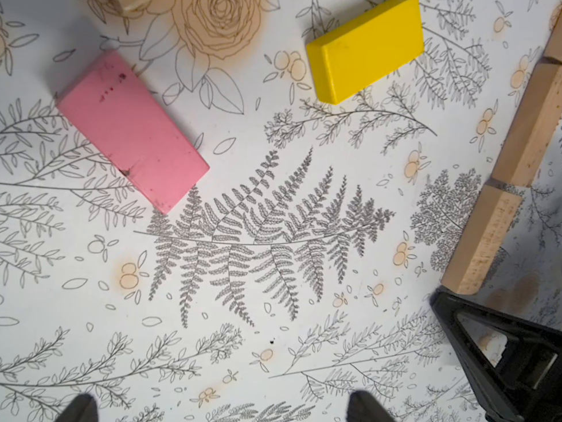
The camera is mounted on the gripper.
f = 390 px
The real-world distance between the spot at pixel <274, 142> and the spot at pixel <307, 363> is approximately 14.8 cm.
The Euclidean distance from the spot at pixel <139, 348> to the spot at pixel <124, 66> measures 13.4 cm.
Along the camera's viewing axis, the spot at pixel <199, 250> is 19.4 cm out.
